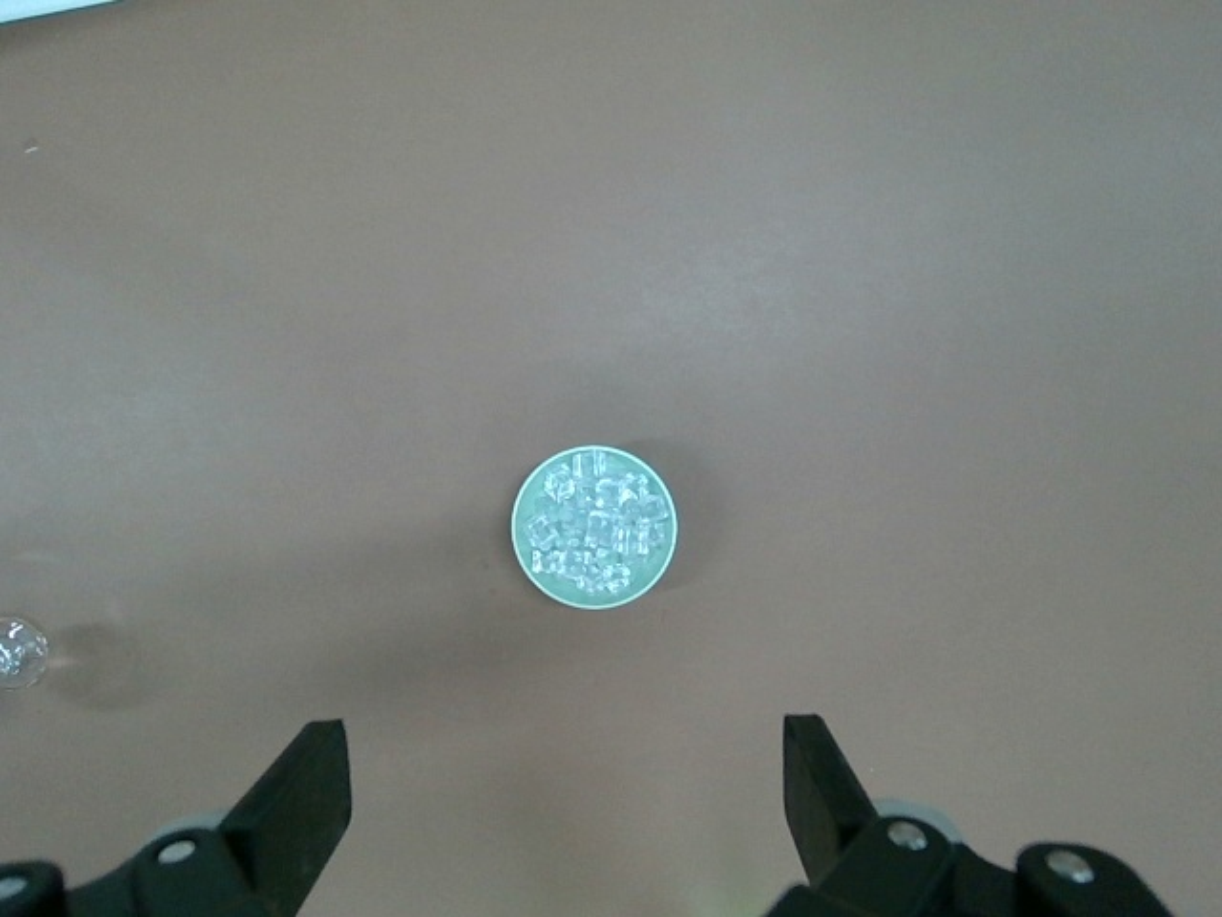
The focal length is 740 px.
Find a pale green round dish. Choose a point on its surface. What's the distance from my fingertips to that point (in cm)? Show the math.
Where the fingertips would meet: pixel (566, 730), depth ≈ 16.4 cm
Pale green round dish: pixel (596, 520), depth ≈ 61.2 cm
Ahead = object depth − fingertip depth = 61.2 − 16.4 = 44.8 cm
Right of the fingertips ≈ -0.5 cm
Down from the fingertips ≈ -1.1 cm
Straight-line distance = √(ahead² + right² + down²) = √(44.8² + (-0.5)² + (-1.1)²) = 44.8 cm
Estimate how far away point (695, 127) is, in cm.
61.5
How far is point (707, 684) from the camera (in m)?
0.665
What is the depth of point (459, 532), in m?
0.656
